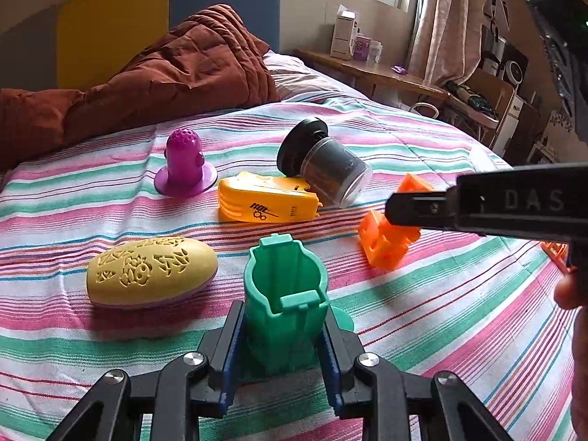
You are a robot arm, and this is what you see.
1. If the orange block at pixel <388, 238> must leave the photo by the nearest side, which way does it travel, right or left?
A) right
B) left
A)
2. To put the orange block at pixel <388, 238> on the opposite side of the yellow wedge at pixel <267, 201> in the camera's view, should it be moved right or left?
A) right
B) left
B)
